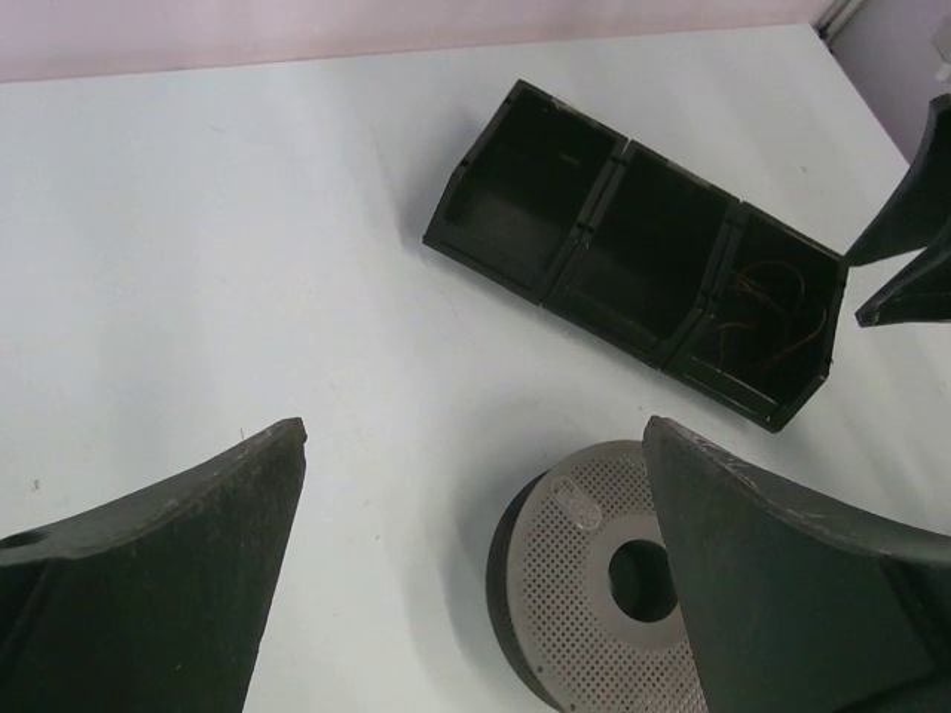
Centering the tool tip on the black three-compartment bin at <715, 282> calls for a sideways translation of 20.6 cm to the right.
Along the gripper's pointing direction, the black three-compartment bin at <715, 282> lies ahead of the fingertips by 28.9 cm.
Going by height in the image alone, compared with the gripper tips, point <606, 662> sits lower.
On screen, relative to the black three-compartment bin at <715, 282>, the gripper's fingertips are lower.
